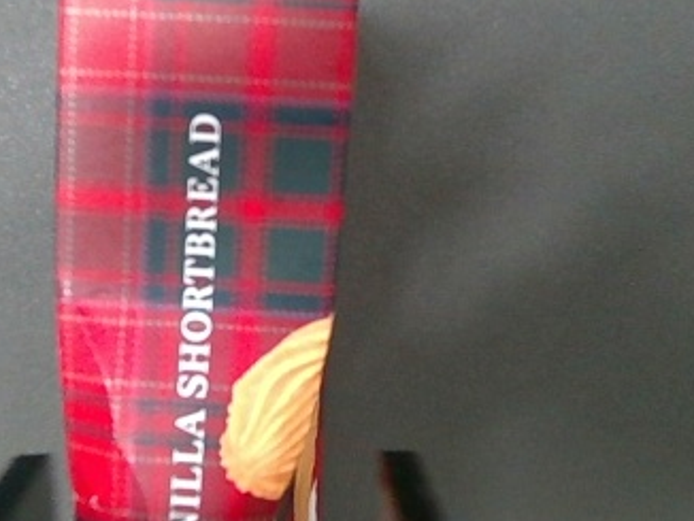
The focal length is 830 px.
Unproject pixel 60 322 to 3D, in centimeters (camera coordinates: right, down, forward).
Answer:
(-3.8, 0.8, 10.8)

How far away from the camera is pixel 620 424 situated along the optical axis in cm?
22.9

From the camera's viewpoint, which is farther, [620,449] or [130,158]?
[620,449]

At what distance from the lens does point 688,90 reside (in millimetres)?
212

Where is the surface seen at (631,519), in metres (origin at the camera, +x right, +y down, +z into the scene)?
(0.076, 0.070, 0.235)

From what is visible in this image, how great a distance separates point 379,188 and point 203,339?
0.110 metres

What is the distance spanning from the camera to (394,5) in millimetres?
203

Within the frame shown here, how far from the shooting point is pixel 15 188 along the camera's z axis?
205 millimetres

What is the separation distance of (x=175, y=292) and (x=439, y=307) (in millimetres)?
121

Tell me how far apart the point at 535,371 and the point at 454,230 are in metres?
0.044

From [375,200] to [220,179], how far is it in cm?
11.0

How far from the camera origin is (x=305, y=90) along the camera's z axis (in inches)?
4.10

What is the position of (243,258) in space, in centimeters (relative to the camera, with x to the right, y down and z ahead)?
(-1.4, 0.0, 10.8)

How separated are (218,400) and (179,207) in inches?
1.05

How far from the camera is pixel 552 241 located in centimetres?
21.8

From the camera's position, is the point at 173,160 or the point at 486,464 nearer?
the point at 173,160

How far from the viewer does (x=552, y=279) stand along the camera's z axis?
8.66 inches

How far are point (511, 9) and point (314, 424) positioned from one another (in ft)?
0.429

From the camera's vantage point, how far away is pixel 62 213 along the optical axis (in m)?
0.104

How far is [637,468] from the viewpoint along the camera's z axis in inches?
9.13

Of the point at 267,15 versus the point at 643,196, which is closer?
the point at 267,15
